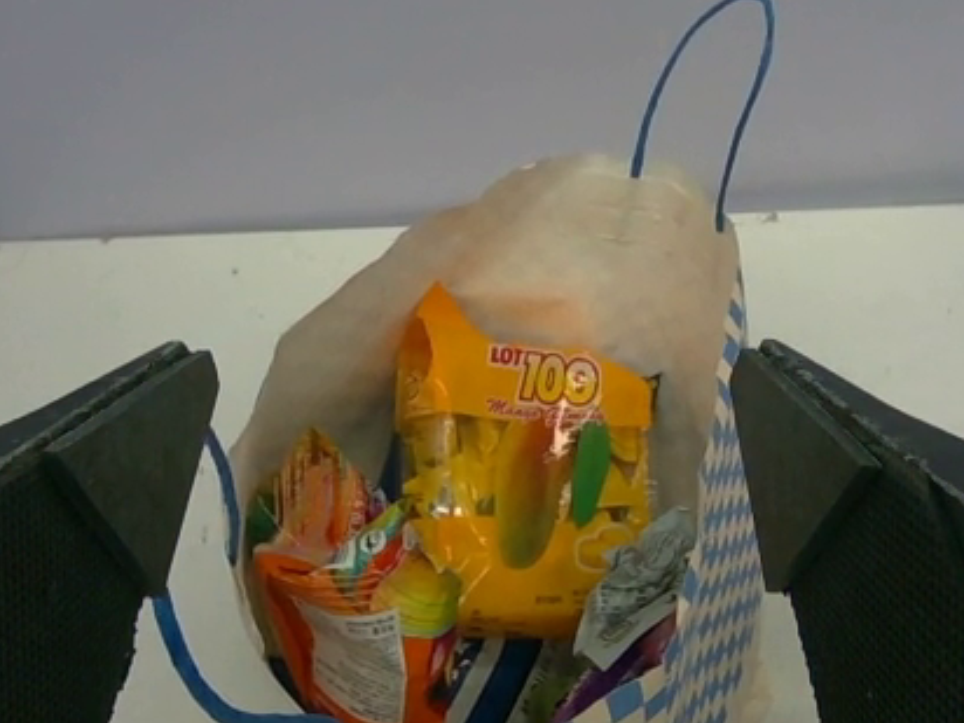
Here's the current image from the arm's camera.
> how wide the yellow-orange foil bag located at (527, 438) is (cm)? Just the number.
13.0
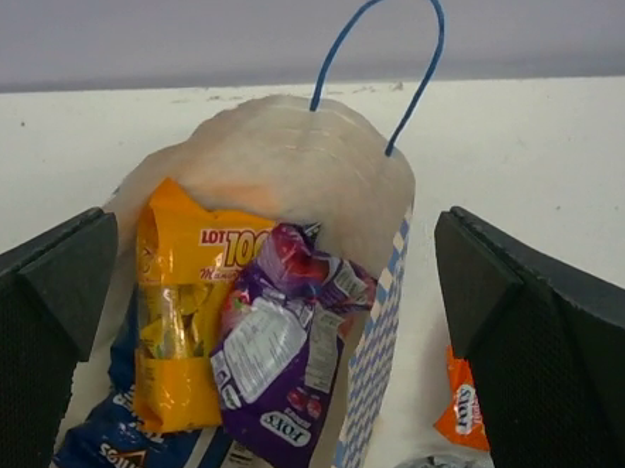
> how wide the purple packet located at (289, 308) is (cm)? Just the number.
8.6
